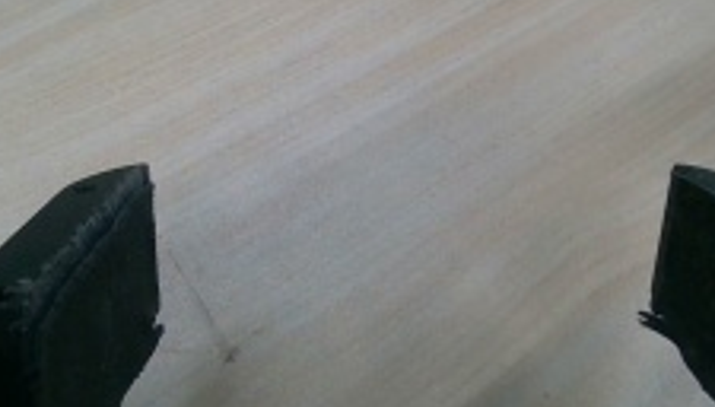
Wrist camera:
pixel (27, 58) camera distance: 14.7 cm.
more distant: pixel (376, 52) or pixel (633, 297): Pixel (376, 52).
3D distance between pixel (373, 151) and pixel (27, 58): 7.9 cm.
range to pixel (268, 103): 14.6 cm.
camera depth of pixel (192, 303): 12.6 cm.
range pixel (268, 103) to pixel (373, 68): 2.5 cm.
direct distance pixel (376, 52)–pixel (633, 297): 7.3 cm.
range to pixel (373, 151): 14.2 cm.
